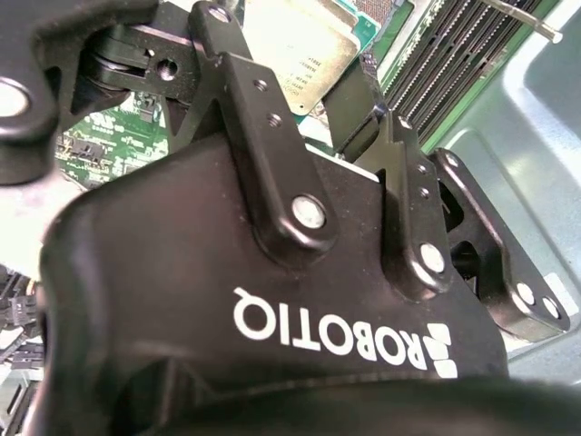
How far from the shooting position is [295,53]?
145 mm

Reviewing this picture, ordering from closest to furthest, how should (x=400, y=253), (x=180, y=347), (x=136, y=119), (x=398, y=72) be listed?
(x=180, y=347) → (x=400, y=253) → (x=398, y=72) → (x=136, y=119)

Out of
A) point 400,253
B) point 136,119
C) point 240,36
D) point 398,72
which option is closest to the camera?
point 400,253

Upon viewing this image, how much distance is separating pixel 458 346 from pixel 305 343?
41mm

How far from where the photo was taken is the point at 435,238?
90mm

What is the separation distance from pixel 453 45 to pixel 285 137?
130 mm

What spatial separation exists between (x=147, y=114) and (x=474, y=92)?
0.577 ft

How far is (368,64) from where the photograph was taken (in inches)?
6.14

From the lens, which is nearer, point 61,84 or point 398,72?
point 61,84

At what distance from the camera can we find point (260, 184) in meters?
0.072

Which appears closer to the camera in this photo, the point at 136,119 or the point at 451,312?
the point at 451,312

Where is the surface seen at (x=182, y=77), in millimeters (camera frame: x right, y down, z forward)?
(-34, -45, 116)

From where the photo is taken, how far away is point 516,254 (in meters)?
0.111

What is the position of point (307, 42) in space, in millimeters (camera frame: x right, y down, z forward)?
(8, -69, 143)

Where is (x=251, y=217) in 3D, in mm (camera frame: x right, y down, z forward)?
(-8, 0, 74)

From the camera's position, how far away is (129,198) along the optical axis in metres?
0.064

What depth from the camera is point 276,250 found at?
0.225 feet

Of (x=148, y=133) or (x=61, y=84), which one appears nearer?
(x=61, y=84)

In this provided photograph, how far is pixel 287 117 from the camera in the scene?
9.0 cm

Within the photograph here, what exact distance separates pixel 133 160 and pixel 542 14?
0.225 metres

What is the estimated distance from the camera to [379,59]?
6.82 inches

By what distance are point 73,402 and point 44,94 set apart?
5.6 centimetres

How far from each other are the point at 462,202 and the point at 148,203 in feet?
0.341
